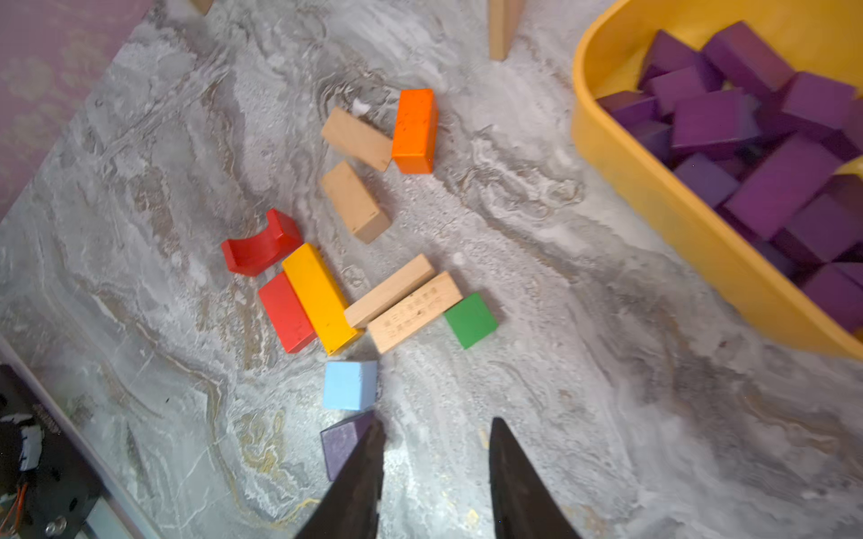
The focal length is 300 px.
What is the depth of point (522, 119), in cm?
26.4
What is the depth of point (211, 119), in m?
0.34
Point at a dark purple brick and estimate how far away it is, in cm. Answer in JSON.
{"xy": [750, 64], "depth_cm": 21.0}
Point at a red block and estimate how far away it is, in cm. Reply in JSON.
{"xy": [280, 300], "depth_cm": 25.9}
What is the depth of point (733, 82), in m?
0.22
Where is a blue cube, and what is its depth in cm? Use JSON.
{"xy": [352, 377], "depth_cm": 21.7}
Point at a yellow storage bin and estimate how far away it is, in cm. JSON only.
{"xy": [642, 182], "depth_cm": 18.8}
